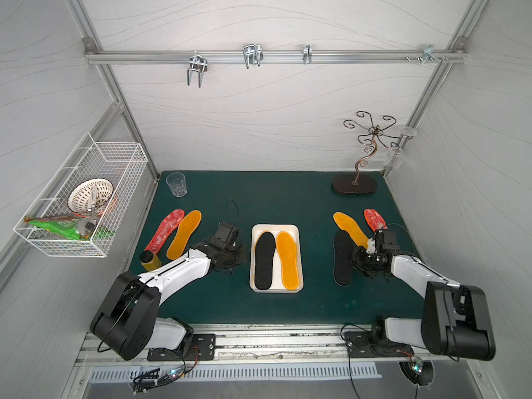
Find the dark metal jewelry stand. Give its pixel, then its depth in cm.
(349, 184), 119.3 cm
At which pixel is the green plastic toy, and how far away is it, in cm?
(66, 226), 56.3 cm
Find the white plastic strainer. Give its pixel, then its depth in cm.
(89, 196), 68.1 cm
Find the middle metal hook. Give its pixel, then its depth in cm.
(253, 54), 78.2 cm
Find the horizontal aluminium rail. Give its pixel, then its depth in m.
(91, 57), 0.788 m
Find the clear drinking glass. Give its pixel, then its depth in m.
(176, 181), 1.149 m
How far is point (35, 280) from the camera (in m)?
0.60
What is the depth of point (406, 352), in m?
0.74
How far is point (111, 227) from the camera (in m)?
0.63
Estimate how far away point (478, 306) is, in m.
0.44
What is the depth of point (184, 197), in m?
1.14
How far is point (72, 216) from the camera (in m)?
0.62
